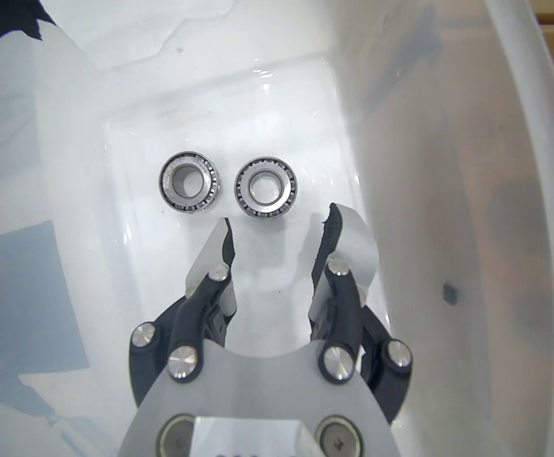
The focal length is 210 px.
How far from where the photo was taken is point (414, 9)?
0.214 ft

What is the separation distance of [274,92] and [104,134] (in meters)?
0.125

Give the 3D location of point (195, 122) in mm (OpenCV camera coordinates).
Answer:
(-51, -67, 141)

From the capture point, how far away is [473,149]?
61mm

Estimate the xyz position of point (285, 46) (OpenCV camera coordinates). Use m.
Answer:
(0.010, -0.108, 0.123)

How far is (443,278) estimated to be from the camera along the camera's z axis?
0.087 metres

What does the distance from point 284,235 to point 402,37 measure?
0.373 ft

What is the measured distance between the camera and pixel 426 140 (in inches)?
3.13

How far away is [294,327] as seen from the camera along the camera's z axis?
14.0cm

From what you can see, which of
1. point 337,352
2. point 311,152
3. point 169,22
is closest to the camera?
point 337,352

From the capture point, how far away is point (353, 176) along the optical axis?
135 mm

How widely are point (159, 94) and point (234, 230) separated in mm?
109

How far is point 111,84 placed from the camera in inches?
5.65

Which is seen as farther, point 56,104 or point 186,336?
point 56,104

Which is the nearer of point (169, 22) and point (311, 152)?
point (169, 22)

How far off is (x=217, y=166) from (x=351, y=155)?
9.1 centimetres

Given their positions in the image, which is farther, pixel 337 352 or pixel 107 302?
pixel 107 302

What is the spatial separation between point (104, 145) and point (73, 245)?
77mm

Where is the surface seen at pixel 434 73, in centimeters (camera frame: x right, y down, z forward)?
(5.8, -5.1, 6.7)

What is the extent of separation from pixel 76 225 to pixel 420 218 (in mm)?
219

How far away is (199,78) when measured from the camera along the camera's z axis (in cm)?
14.0

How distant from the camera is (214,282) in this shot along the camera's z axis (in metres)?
0.082

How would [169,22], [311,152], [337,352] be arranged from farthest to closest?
[311,152] > [169,22] > [337,352]
